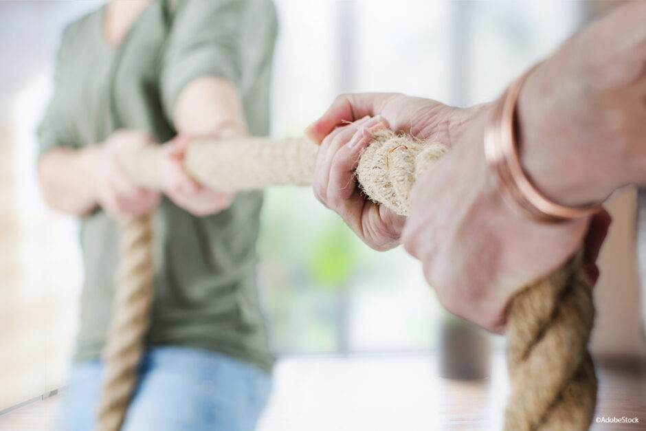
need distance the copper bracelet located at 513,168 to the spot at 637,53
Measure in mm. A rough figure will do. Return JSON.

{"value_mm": 74}

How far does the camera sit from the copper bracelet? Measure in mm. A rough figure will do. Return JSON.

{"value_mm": 371}

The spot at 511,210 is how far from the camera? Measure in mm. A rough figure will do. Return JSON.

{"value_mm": 379}

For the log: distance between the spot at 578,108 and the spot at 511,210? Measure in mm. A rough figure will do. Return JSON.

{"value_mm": 58}

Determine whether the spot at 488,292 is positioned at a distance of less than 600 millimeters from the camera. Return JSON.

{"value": true}

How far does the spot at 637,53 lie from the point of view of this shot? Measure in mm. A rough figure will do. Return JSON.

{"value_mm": 341}

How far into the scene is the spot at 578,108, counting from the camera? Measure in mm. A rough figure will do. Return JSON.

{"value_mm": 353}

